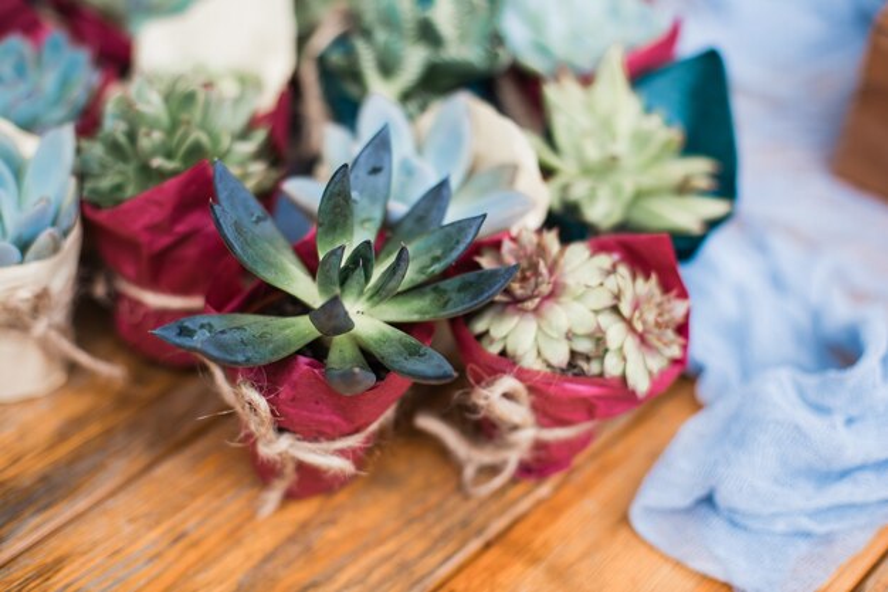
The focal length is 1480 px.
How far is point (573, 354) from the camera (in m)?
0.444
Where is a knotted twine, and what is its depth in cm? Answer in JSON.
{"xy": [288, 440], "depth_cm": 43.6}
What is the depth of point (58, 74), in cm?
50.7
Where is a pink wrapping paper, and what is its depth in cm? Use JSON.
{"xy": [307, 384], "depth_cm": 41.8}
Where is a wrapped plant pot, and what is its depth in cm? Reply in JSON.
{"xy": [332, 318], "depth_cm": 40.8}
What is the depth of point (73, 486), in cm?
46.7
